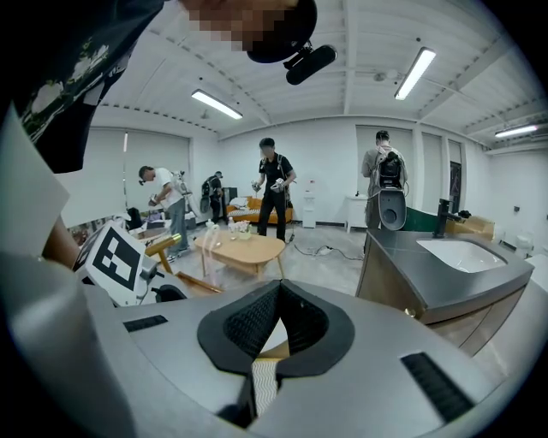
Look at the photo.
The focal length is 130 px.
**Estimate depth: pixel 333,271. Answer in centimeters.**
140.4 centimeters

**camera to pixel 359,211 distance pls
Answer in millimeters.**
2434 millimeters

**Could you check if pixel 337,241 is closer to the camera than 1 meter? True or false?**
False

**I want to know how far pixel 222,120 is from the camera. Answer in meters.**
2.797 meters

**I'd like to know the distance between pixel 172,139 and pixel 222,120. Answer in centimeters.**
140.3 centimeters

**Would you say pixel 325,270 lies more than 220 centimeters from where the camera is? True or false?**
False

